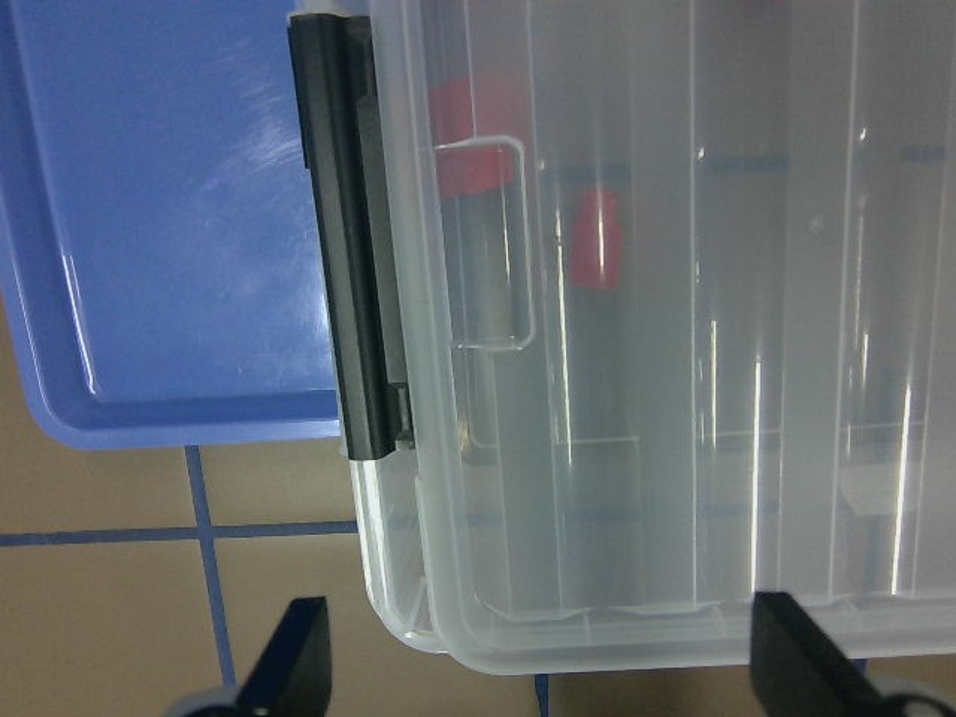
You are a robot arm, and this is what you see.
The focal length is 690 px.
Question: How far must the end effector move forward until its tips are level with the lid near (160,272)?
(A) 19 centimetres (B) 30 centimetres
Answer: B

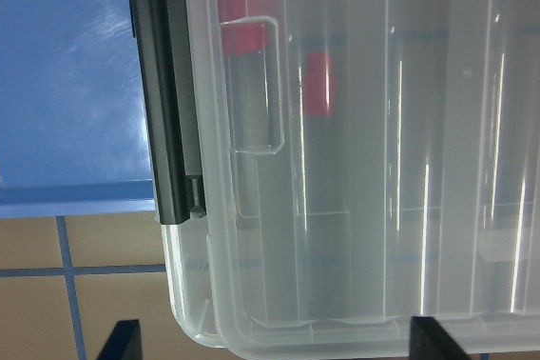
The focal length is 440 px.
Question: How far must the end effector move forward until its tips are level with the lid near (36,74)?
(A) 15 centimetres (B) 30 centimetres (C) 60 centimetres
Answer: B

